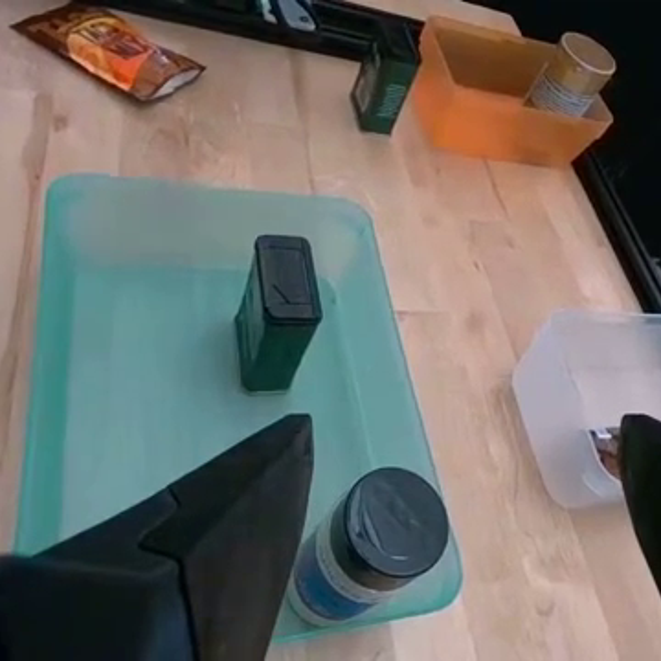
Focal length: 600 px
<question>How far to the left or right of where the gripper is pointing is the dark-lidded jar @ <377, 542>?</question>
<answer>left: 2.2cm</answer>
<question>Estimate the left/right move needed to align the gripper with the tray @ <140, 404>.</question>
<answer>left: 16.3cm</answer>
<question>Up or down in my own frame, to aim at the dark-lidded jar @ <377, 542>?</question>
<answer>down</answer>
